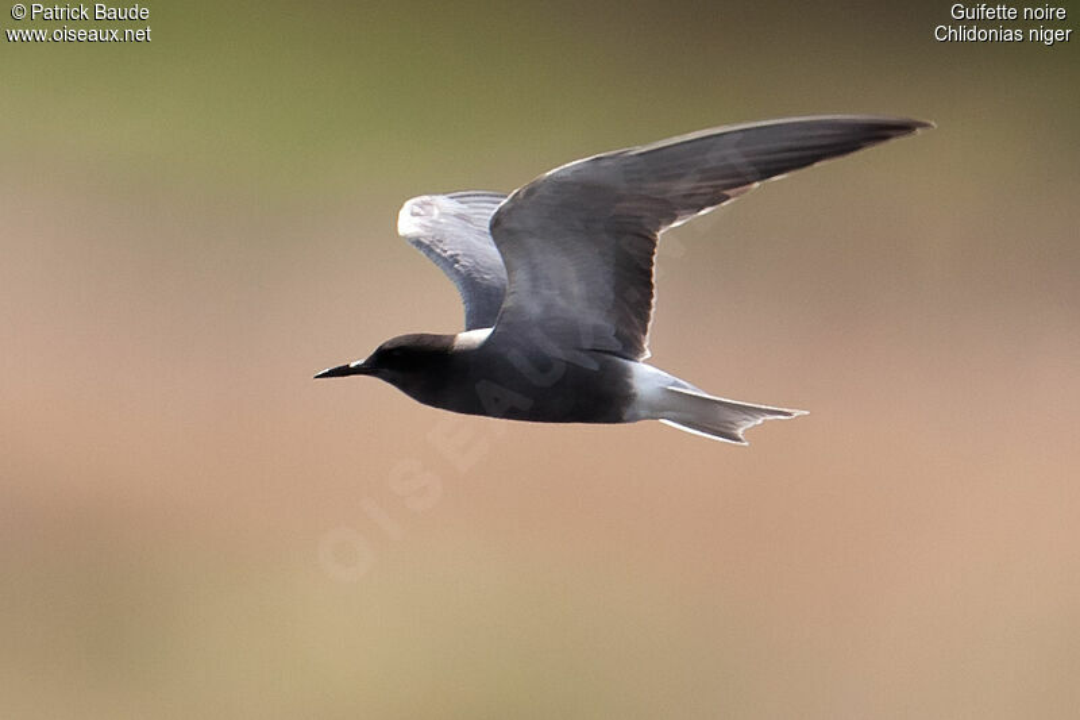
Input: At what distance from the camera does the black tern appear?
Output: It's 37.9 in away.
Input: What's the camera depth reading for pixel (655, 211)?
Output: About 36.8 in.
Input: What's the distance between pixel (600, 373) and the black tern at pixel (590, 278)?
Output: Somewhere around 1.9 in.
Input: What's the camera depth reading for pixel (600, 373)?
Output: The depth is 37.6 in.
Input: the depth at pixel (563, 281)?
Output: Estimated at 37.8 in.
